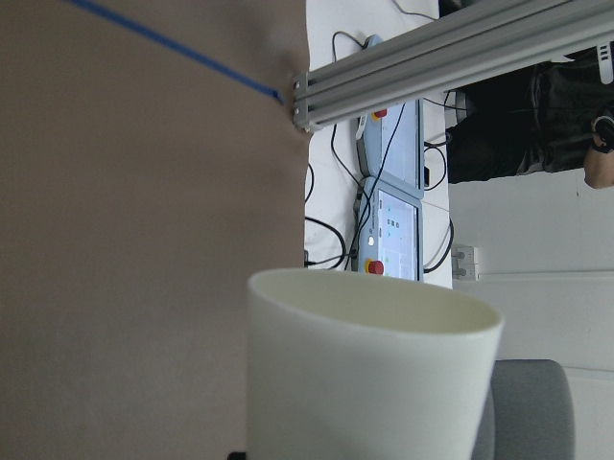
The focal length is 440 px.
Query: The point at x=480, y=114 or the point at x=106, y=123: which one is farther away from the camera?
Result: In terms of distance to the camera, between the point at x=480, y=114 and the point at x=106, y=123 the larger belongs to the point at x=480, y=114.
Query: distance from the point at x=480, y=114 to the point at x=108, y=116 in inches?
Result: The point at x=480, y=114 and the point at x=108, y=116 are 51.0 in apart.
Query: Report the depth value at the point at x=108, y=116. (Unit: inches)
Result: The estimated depth of the point at x=108, y=116 from the camera is 14.1 in.
